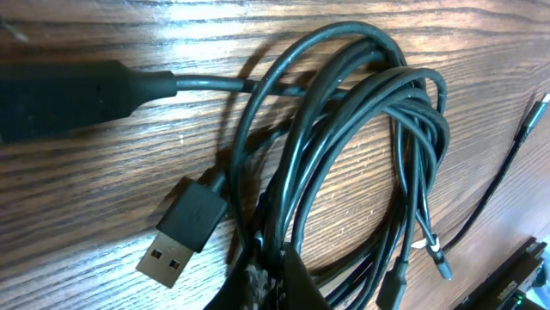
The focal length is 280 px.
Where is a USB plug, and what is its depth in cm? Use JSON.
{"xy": [186, 226], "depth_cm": 8.6}
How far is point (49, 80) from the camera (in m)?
0.058
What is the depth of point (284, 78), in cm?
9.6
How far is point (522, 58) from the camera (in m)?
0.193
